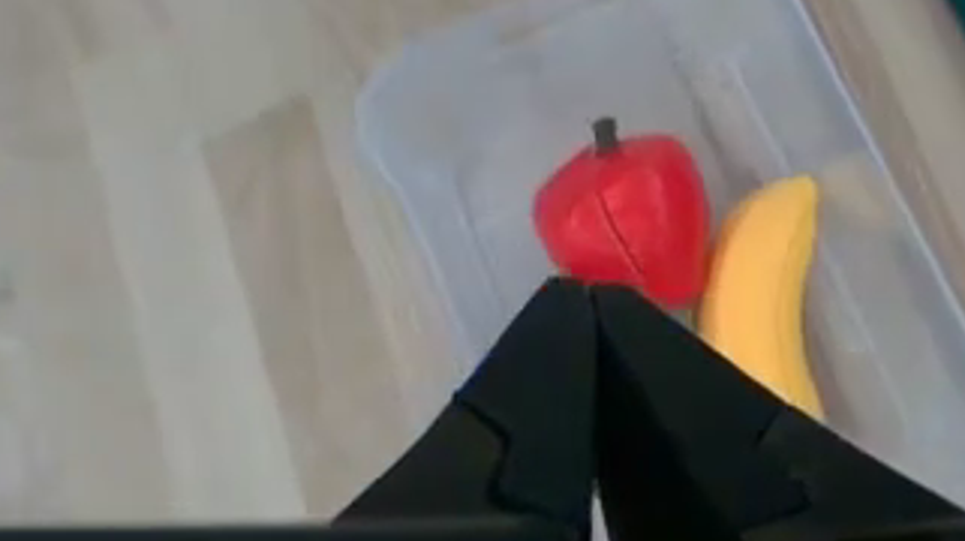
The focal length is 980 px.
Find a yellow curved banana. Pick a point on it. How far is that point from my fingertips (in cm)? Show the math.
Where the fingertips would meet: at (596, 332), depth ≈ 11.0 cm
Yellow curved banana: at (750, 305), depth ≈ 31.8 cm
Forward = object depth − fingertip depth = 31.8 − 11.0 = 20.8 cm
Right of the fingertips ≈ 6.9 cm
Down from the fingertips ≈ 2.8 cm
Distance = √(forward² + right² + down²) = √(20.8² + 6.9² + 2.8²) = 22.1 cm
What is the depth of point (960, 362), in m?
0.336
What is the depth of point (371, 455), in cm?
35.8
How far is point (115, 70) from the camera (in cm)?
40.6
